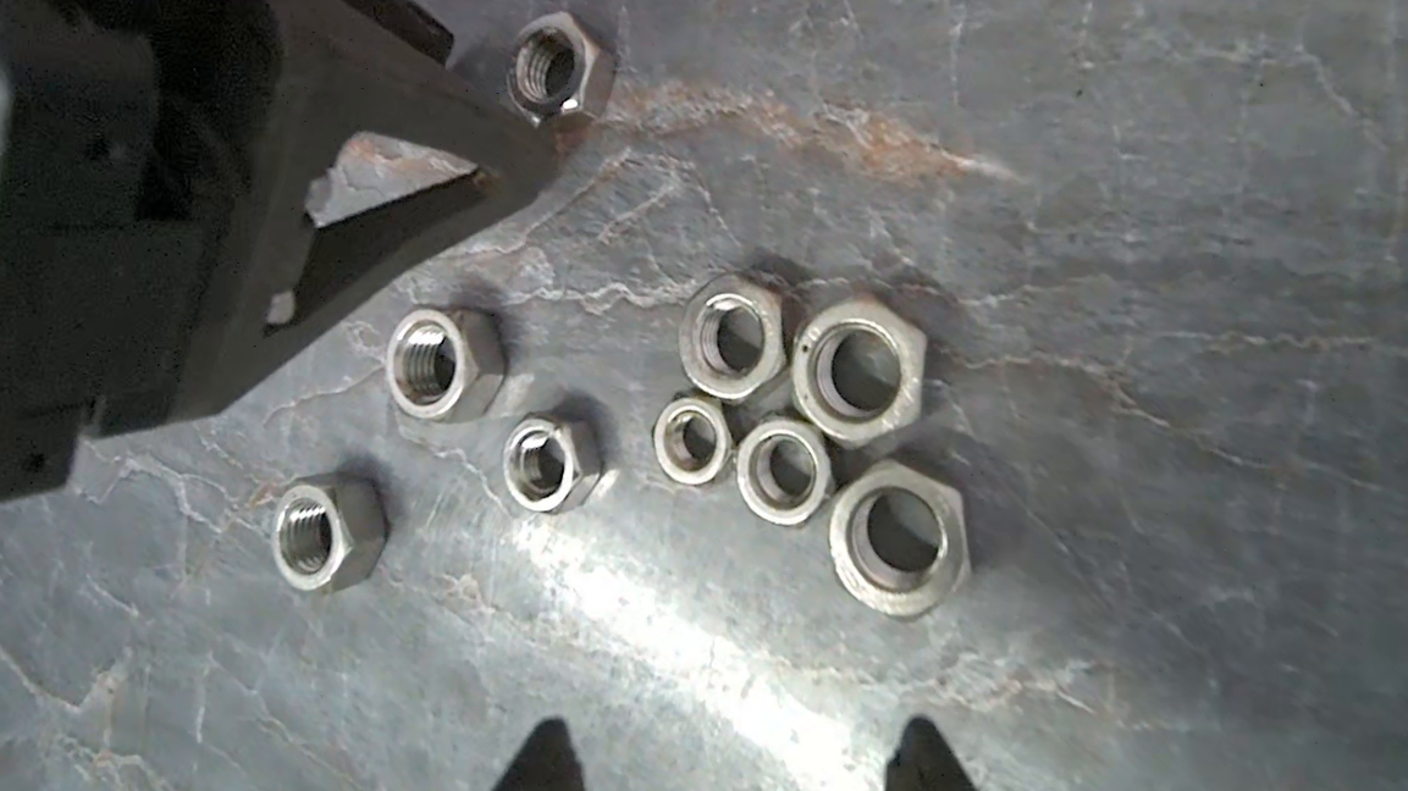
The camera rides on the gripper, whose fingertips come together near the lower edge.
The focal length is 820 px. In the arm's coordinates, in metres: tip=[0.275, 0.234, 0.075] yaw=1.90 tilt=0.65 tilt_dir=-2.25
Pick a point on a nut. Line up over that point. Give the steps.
Nut: pixel (903, 552)
Spot straight below the gripper: (853, 626)
Error right in the image ≈ 0.009 m
Error up in the image ≈ 0.015 m
Image right, in the arm's axes = (cos(yaw), sin(yaw)) = (cos(1.90), sin(1.90)) = (-0.323, 0.946)
Image up, in the arm's axes = (-sin(yaw), cos(yaw)) = (-0.946, -0.323)
Move = error right × image right + error up × image up = 0.009 × (-0.323, 0.946) + 0.015 × (-0.946, -0.323) = (-0.017, 0.004) m
Goal = tip + move = (0.275, 0.234) + (-0.017, 0.004) = (0.258, 0.238) m
Distance to move = √((-0.017)² + 0.004²) = 0.017 m
Lined up before the move (within 0.02 m)? 0.017 < 0.02, so yes
